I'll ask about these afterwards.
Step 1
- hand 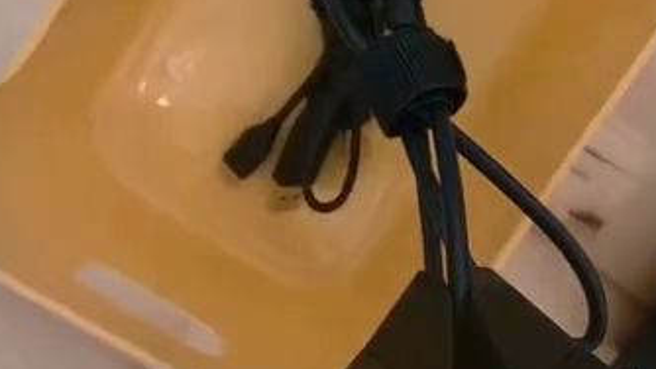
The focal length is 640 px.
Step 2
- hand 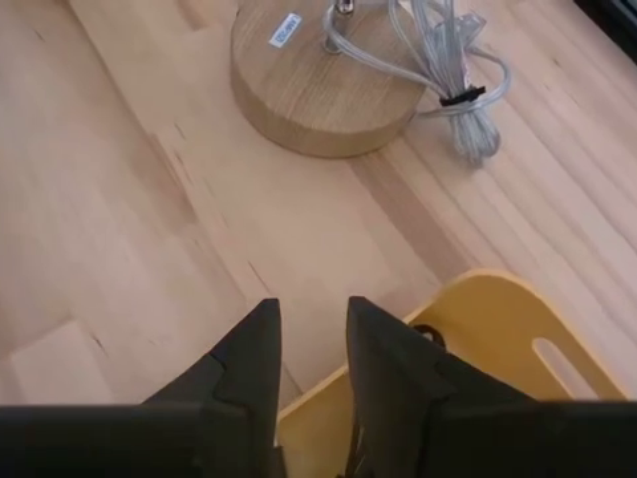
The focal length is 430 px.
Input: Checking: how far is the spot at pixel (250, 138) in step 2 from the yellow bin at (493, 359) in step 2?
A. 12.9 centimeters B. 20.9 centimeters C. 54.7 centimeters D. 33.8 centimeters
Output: B
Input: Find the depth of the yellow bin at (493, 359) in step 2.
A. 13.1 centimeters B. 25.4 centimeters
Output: B
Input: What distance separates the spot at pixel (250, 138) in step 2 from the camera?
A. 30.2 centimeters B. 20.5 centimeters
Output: A
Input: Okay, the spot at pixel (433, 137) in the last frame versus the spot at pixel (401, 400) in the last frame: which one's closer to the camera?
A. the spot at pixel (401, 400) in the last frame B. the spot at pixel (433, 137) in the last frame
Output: A
